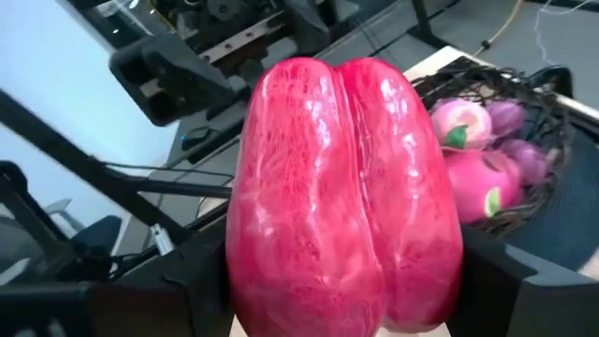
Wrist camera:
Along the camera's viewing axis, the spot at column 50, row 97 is 2634 mm out.
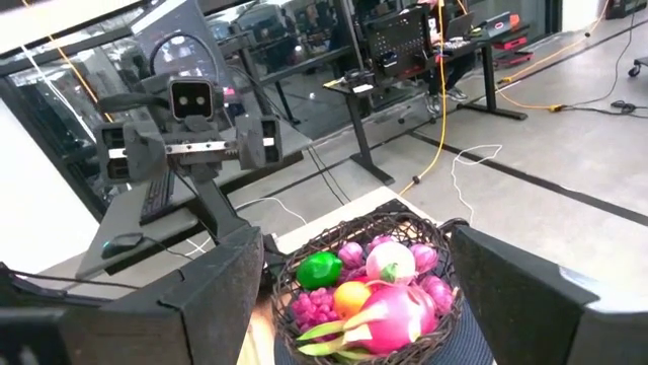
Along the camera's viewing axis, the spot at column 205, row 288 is 66 mm out.
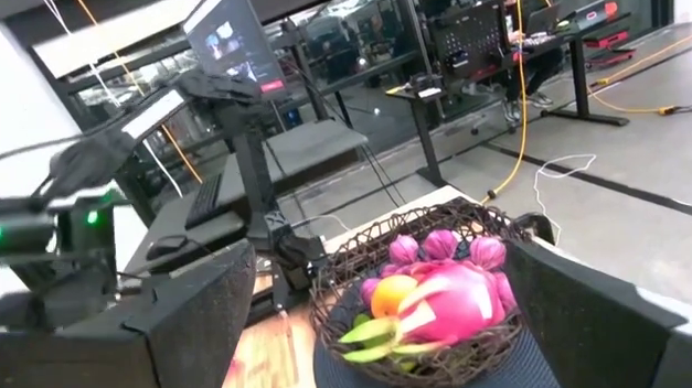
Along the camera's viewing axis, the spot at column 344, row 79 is 3587 mm out.
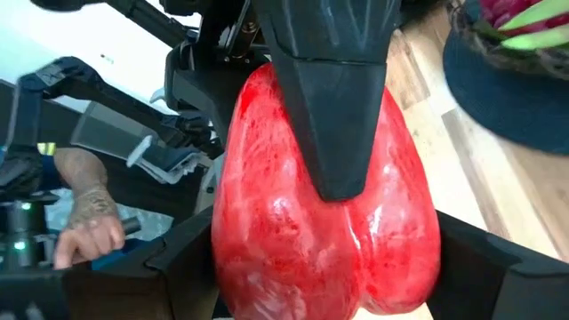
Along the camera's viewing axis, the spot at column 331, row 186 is 69 mm out.
